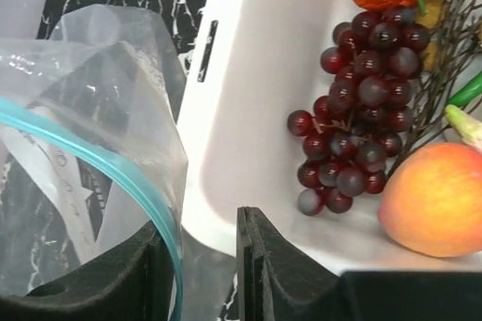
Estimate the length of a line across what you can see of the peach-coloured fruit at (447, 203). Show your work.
Actual size ≈ 7.1 cm
Edge pixels: (422, 255), (474, 149)
Size in the image = √((474 - 422)² + (255 - 149)²) = 118 px
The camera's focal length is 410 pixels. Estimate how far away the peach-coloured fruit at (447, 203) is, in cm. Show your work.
Distance = focal length × actual size / size in the image = 410 × 7.1 / 118 = 24.7 cm
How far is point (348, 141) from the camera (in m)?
0.281
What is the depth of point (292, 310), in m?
0.043
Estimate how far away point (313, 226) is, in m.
0.298
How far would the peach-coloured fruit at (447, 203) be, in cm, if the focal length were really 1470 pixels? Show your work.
Distance = focal length × actual size / size in the image = 1470 × 7.1 / 118 = 88.4 cm
